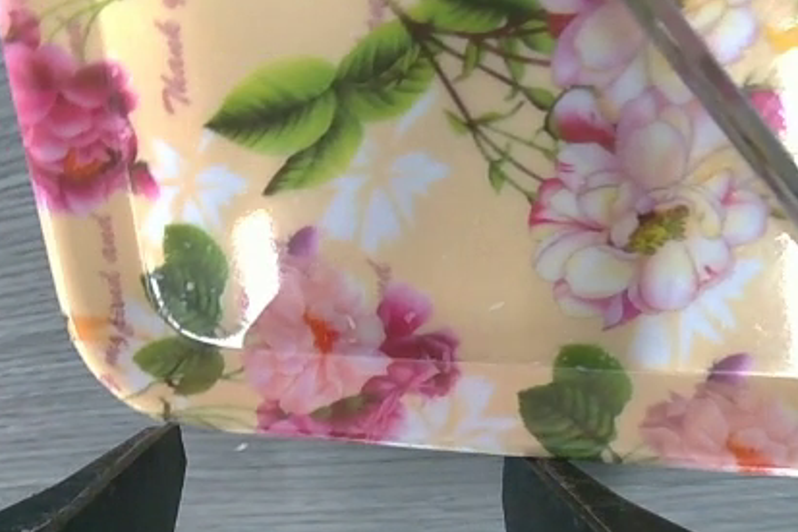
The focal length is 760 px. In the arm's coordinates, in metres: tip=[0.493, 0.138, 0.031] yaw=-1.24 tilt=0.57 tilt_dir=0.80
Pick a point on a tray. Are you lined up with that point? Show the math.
Tray: at (377, 184)
Spot straight below the gripper: (352, 433)
Offset right in the image ≈ 0.006 m
Offset up in the image ≈ 0.052 m
Image right, in the arm's axes = (cos(yaw), sin(yaw)) = (cos(-1.24), sin(-1.24)) = (0.325, -0.946)
Image up, in the arm's axes = (-sin(yaw), cos(yaw)) = (0.946, 0.325)
Move = offset right × image right + offset up × image up = 0.006 × (0.325, -0.946) + 0.052 × (0.946, 0.325) = (0.051, 0.011) m
Target = tip + move = (0.493, 0.138) + (0.051, 0.011) = (0.544, 0.149) m
Distance to move = √(0.051² + 0.011²) = 0.052 m
Lined up (within 0.02 m)? 0.052 ≥ 0.02, so no
